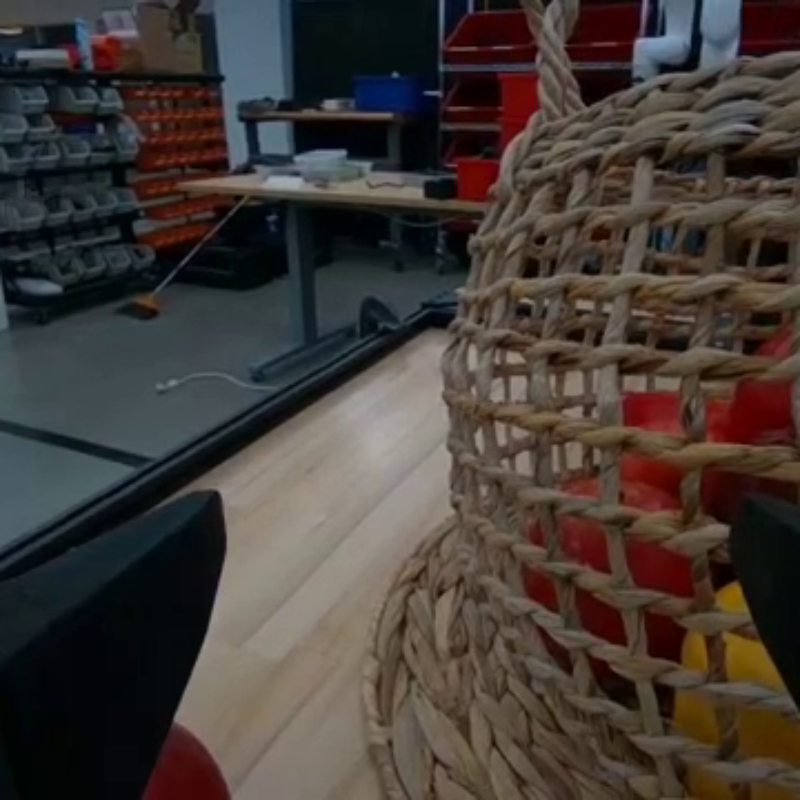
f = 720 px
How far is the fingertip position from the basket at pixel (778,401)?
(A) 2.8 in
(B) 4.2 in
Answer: (B) 4.2 in
